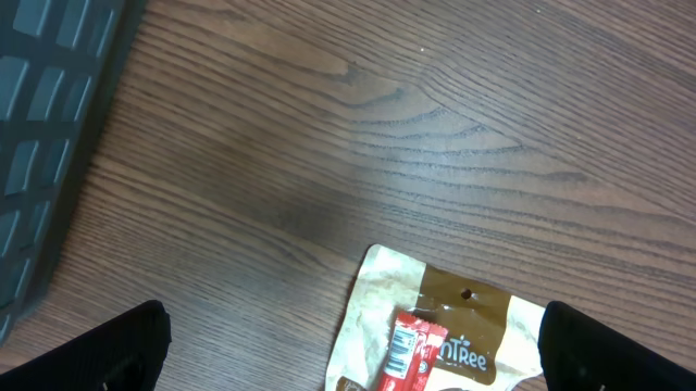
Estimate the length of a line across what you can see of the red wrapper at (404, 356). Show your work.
Real size ≈ 2.9 cm
Endpoints: (389, 350), (430, 367)
Size in the image = √((430 − 389)² + (367 − 350)²) = 44 px
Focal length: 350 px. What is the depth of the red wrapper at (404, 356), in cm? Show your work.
Distance = focal length × real size / size in the image = 350 × 2.9 / 44 = 23.1 cm
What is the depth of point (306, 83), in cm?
23.6
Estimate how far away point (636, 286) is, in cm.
26.6
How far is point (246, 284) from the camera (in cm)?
25.4
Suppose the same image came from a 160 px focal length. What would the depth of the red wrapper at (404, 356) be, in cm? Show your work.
Distance = focal length × real size / size in the image = 160 × 2.9 / 44 = 10.5 cm
